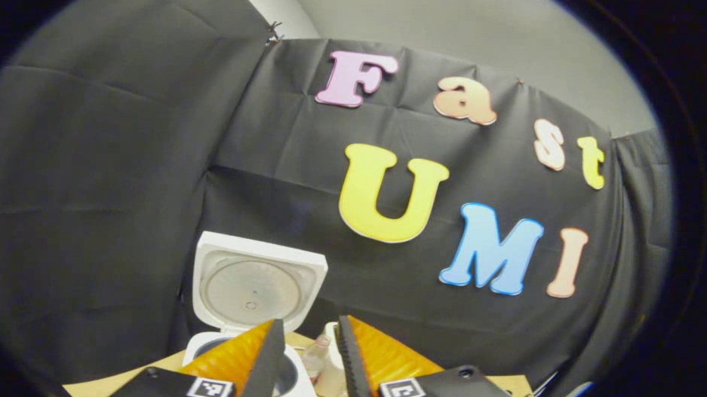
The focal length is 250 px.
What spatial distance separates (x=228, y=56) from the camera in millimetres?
778

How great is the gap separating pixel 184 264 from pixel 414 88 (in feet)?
4.115

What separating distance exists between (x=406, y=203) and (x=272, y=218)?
18.53 inches

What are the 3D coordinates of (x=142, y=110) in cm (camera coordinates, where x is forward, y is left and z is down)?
(48.7, 64.0, -33.9)

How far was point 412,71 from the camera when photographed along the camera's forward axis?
2.946 ft

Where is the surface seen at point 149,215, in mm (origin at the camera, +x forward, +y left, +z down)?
(594, 679, 57)

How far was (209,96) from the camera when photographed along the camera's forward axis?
75.9cm

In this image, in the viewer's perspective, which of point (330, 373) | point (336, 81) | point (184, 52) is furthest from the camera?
point (336, 81)

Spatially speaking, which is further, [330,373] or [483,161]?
[483,161]

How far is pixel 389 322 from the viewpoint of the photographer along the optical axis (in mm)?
726

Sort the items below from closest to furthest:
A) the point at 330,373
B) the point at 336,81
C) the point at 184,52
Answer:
the point at 330,373 → the point at 184,52 → the point at 336,81

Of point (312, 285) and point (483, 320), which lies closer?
point (312, 285)

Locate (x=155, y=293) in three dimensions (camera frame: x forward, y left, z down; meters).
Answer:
(0.608, 0.735, 0.407)

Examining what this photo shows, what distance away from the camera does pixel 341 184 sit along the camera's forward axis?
81.8 cm

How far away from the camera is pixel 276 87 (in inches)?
37.69

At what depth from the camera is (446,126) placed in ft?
2.699

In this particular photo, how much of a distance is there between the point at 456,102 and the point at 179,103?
41.33 inches

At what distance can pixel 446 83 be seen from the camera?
2.824ft

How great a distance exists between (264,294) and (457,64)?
124.9 cm

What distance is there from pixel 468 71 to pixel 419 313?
1.147 meters

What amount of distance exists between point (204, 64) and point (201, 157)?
0.448m

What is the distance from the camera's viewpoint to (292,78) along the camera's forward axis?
0.961 metres

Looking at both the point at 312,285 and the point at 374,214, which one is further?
the point at 374,214
